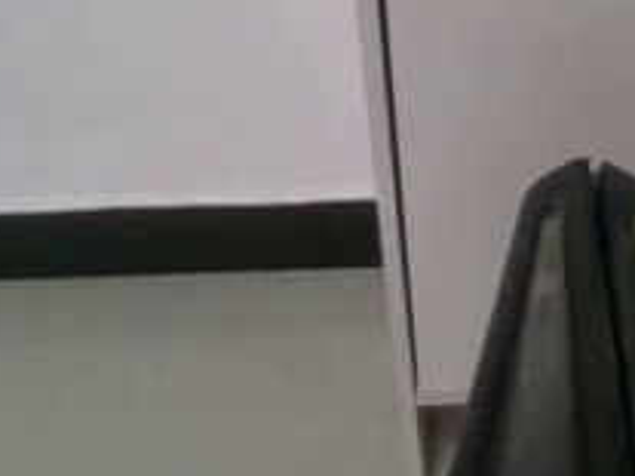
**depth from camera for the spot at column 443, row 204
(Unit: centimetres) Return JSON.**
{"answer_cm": 47.9}

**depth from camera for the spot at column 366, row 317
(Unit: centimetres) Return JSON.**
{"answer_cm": 83.1}

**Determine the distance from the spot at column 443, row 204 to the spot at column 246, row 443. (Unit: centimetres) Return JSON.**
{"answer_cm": 35.0}

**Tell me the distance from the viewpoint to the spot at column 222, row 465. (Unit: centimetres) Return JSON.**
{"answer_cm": 75.3}

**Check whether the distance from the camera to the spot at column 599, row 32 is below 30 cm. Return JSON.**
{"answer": false}

